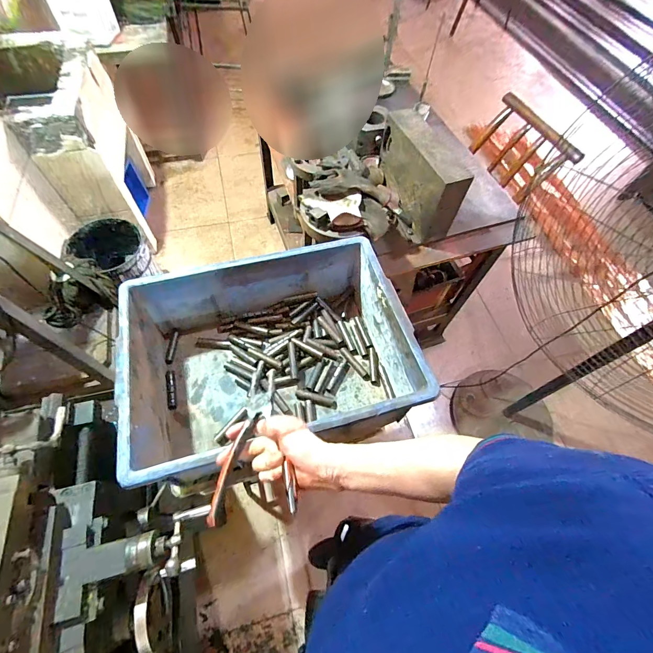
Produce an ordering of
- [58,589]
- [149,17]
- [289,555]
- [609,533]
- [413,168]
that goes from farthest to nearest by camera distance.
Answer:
1. [149,17]
2. [289,555]
3. [413,168]
4. [58,589]
5. [609,533]

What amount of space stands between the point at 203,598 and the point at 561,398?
5.216ft

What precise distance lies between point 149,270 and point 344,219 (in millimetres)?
1114

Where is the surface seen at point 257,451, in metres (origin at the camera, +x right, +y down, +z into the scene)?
(-0.089, 0.160, 0.436)

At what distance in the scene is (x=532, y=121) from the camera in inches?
51.49

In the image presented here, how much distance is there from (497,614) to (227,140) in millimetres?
2741

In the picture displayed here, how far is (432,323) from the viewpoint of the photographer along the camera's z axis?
1594mm

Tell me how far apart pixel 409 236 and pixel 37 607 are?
1.006 m

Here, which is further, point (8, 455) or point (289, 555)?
point (289, 555)

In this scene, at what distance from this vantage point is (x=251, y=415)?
44.8 cm

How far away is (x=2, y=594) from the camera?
13.95 inches

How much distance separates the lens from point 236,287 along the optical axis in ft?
2.308

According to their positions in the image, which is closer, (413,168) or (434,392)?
(434,392)

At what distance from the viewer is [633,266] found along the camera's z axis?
1.606 metres

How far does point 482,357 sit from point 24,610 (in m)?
1.629

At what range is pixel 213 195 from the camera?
6.913ft

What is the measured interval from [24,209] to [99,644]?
4.527 ft

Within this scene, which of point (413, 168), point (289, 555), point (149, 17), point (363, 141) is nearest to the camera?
point (413, 168)

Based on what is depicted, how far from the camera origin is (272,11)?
2.037 meters

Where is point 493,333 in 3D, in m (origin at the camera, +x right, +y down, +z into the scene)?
(0.803, 0.032, 1.636)

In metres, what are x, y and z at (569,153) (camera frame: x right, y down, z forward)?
(0.842, -0.601, 1.176)

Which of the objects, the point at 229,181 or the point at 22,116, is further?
the point at 229,181

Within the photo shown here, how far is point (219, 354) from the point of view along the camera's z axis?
0.732 m
